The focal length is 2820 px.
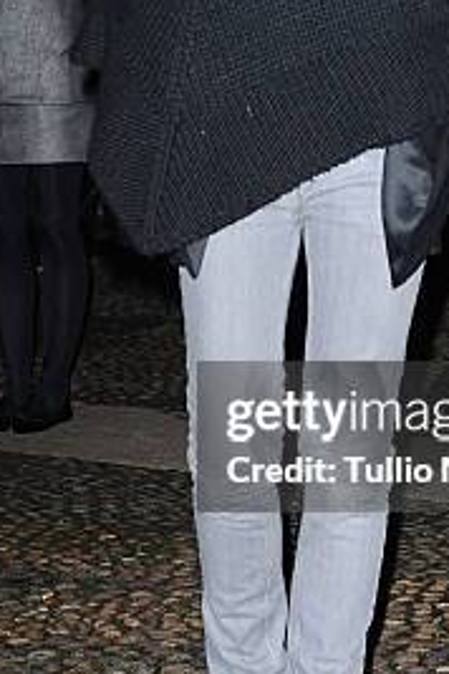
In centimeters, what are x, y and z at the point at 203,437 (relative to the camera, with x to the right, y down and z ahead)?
(-3, 14, 400)

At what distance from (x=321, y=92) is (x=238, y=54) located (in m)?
0.12

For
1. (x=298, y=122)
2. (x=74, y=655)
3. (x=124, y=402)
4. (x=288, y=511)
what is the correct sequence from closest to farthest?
(x=298, y=122) → (x=74, y=655) → (x=288, y=511) → (x=124, y=402)

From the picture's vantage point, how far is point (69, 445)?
681 centimetres

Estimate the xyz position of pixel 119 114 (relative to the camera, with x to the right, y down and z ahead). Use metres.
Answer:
(-0.15, -0.31, 3.93)

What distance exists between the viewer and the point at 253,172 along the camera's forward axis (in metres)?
3.83

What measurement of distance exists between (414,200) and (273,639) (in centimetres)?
68

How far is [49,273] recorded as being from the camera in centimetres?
691

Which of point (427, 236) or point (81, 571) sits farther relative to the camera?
point (81, 571)

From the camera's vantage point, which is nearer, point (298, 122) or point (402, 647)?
point (298, 122)

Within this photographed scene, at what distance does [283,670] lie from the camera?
406 cm

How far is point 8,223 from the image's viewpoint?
6824 millimetres

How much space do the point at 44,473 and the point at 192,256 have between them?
266 centimetres

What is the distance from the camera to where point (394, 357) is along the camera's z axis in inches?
155

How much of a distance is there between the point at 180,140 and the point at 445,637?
157 cm

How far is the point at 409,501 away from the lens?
20.4ft

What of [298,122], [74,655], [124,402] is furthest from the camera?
[124,402]

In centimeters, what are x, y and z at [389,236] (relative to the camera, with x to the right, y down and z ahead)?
(23, -14, 384)

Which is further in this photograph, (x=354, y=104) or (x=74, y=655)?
(x=74, y=655)

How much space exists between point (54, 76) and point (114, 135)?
9.05 feet

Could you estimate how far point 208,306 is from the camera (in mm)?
3930

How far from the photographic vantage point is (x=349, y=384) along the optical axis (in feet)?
12.8

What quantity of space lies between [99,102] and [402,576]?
71.7 inches
